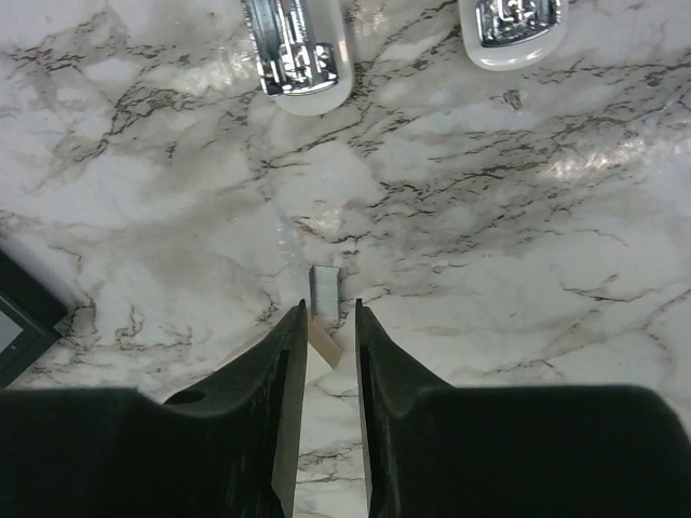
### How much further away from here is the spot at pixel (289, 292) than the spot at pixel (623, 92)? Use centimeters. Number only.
6.2

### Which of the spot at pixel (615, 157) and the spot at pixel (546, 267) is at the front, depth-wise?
spot at pixel (615, 157)

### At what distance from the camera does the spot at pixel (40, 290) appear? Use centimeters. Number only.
22.0

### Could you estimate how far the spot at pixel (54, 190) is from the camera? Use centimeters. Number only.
19.4

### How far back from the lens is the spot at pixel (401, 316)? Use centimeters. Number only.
19.1

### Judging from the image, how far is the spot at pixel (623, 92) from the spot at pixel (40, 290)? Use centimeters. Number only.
27.3

